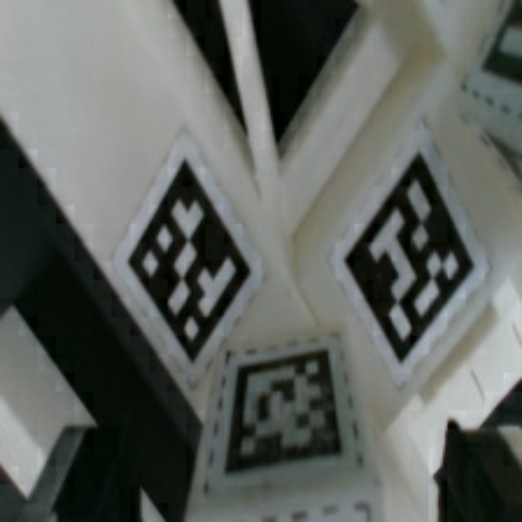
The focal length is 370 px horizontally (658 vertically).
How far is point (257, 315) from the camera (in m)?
0.083
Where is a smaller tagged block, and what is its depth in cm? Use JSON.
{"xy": [283, 439], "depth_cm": 6.4}
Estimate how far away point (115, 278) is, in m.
0.082
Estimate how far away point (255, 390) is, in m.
0.074
